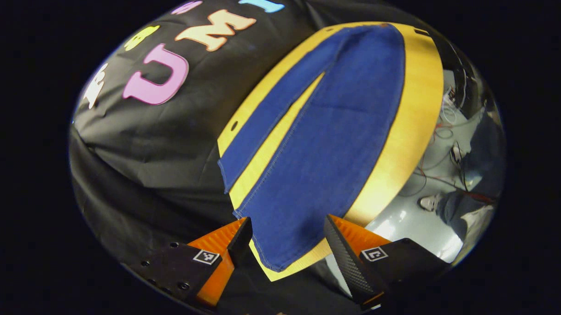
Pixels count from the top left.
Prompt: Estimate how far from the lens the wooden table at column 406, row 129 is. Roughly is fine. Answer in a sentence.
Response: The depth of the wooden table at column 406, row 129 is 6 in.

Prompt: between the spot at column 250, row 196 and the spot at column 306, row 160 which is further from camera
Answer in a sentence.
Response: Between the spot at column 250, row 196 and the spot at column 306, row 160, the greater distance from the camera belongs to the spot at column 250, row 196.

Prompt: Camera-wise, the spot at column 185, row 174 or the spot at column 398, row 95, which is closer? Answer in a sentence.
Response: Of the spot at column 185, row 174 and the spot at column 398, row 95, the shallower in depth is the spot at column 398, row 95.

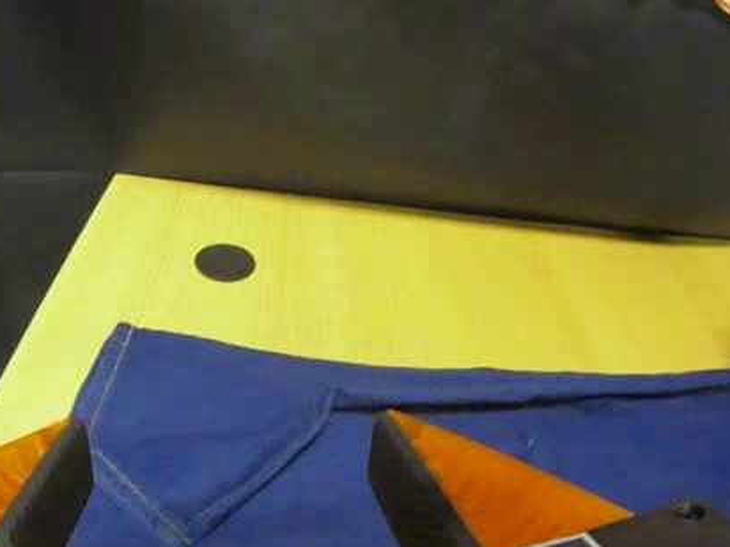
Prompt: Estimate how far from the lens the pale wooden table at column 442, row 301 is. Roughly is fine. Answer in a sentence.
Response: The depth of the pale wooden table at column 442, row 301 is 21 in.

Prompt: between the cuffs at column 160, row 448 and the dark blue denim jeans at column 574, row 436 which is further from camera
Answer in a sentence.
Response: Between the cuffs at column 160, row 448 and the dark blue denim jeans at column 574, row 436, the greater distance from the camera belongs to the dark blue denim jeans.

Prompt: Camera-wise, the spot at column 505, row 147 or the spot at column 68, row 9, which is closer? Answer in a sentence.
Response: Of the spot at column 505, row 147 and the spot at column 68, row 9, the shallower in depth is the spot at column 68, row 9.

